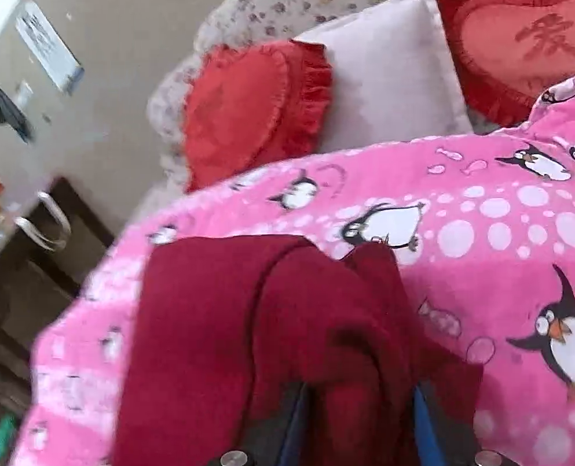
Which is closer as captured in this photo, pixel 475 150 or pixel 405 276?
pixel 405 276

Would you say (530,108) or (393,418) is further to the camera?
(530,108)

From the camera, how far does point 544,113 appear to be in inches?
11.51

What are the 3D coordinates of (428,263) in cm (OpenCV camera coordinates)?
(7.0, 1.4, 16.8)

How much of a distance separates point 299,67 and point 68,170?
1.557 metres

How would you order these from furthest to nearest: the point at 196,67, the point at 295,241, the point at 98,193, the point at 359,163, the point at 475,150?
the point at 98,193
the point at 196,67
the point at 359,163
the point at 475,150
the point at 295,241

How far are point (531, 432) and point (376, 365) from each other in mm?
80

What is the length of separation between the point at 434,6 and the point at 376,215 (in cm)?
56.8

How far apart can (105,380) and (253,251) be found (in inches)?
9.69

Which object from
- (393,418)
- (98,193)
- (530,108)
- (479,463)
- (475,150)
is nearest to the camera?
(479,463)

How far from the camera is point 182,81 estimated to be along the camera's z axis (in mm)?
879

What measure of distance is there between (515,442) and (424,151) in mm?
211

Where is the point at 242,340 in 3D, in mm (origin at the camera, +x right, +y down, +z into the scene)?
(-20, 45, 147)

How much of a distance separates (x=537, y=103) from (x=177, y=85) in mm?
852

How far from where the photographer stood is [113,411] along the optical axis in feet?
0.917

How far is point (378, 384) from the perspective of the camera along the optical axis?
0.360 ft

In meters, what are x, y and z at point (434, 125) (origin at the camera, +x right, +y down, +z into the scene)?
(0.235, -0.190, 0.549)

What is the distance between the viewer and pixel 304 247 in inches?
6.39

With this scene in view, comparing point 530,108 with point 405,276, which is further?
point 530,108

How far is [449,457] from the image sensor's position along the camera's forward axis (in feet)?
0.208

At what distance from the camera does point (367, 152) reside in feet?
0.960

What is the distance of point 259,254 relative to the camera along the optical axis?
166 millimetres

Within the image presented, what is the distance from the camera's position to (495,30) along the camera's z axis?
49.0 centimetres
